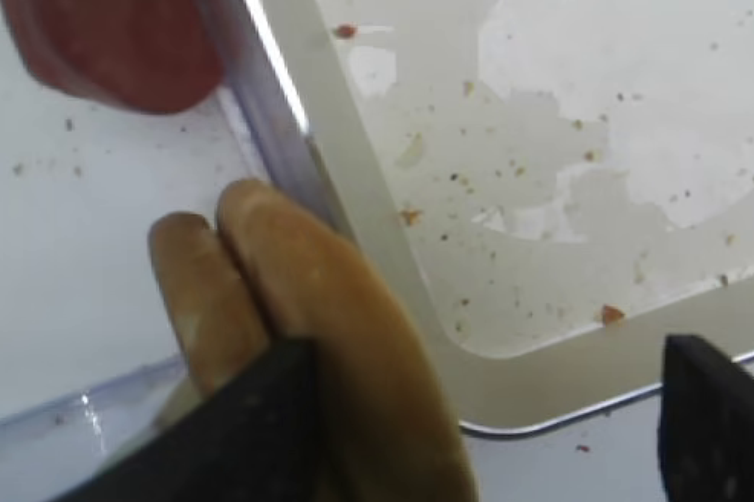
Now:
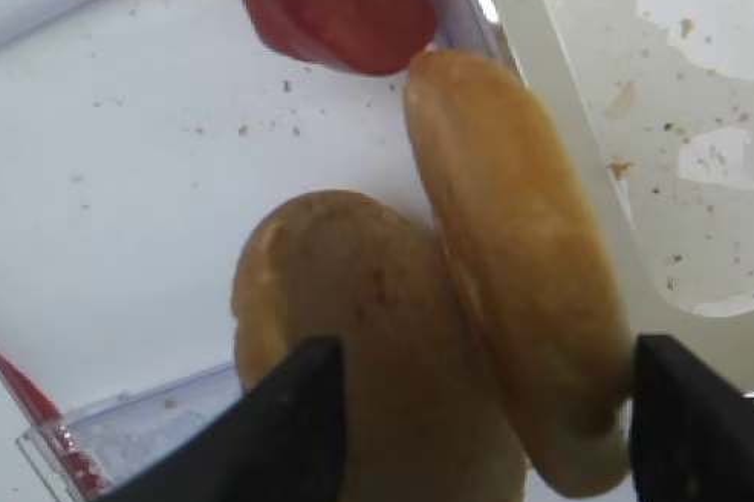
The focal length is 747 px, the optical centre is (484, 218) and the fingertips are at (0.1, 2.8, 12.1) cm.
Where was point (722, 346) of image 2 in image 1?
[501, 385]
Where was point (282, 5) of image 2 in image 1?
[47, 38]
